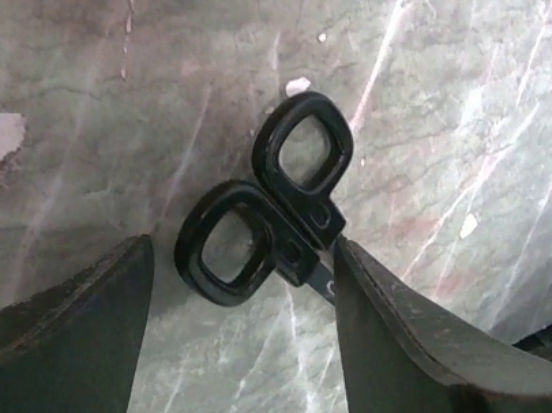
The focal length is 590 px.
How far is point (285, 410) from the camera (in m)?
0.204
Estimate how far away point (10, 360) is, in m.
0.071
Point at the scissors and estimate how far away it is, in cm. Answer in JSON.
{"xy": [285, 207], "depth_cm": 17.0}
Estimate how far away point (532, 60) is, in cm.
22.2
